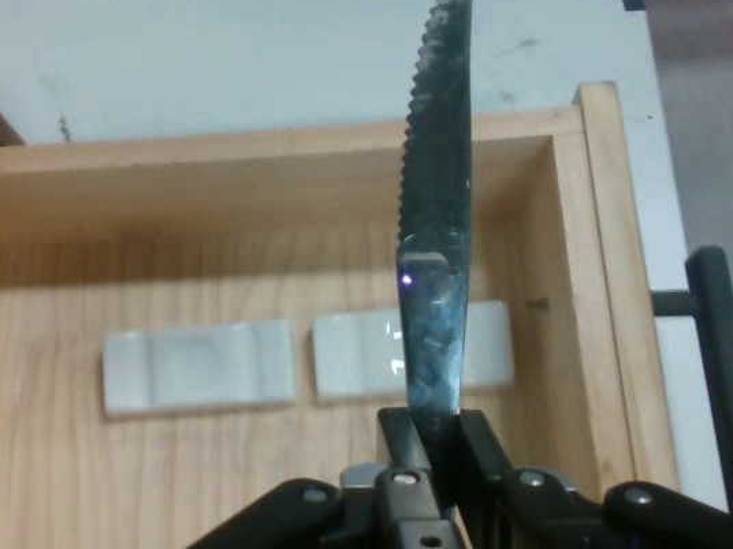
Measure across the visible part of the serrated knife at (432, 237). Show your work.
Physical size ≈ 1.6 cm
Endpoints: (398, 237), (471, 237)
Size in pixels = 471 - 398 = 73 px
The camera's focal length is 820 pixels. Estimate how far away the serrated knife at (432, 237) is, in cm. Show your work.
Distance = focal length × physical size / size in pixels = 820 × 1.6 / 73 = 18.0 cm
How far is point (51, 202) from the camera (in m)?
0.46
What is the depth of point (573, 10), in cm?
53.5
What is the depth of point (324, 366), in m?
0.45
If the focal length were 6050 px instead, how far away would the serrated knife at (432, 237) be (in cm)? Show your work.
Distance = focal length × physical size / size in pixels = 6050 × 1.6 / 73 = 132.6 cm
